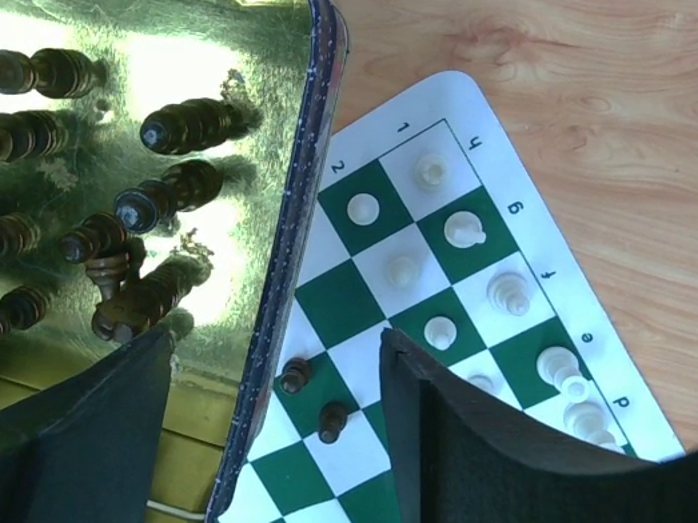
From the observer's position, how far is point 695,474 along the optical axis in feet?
0.126

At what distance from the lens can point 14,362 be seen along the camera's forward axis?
0.706 feet

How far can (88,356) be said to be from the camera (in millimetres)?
217

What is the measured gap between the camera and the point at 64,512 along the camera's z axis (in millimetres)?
77

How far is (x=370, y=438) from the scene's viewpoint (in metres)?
0.315

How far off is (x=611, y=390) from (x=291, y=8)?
23.7 cm

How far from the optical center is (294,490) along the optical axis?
0.324 metres

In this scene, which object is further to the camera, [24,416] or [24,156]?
[24,156]

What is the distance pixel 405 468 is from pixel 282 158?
0.110 meters

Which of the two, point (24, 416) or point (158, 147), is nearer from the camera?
point (24, 416)

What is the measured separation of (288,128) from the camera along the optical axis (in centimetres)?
18.5

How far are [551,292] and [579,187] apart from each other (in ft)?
0.172

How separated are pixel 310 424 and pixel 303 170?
0.208 metres

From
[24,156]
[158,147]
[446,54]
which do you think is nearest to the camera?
[158,147]

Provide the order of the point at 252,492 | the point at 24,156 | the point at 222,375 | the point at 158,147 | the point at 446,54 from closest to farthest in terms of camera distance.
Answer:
the point at 158,147, the point at 24,156, the point at 222,375, the point at 446,54, the point at 252,492

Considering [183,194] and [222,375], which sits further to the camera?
[222,375]

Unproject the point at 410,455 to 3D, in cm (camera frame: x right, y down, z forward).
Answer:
(1.1, 3.6, 10.9)

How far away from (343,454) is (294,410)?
0.036 m

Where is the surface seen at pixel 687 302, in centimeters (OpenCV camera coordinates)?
(16.0, 1.9, 28.7)

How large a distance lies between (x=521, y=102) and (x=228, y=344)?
0.593 feet

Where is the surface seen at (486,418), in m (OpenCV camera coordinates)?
(0.020, 0.024, 0.089)

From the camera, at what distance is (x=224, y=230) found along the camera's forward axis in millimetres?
198

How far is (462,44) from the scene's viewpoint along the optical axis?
282 millimetres
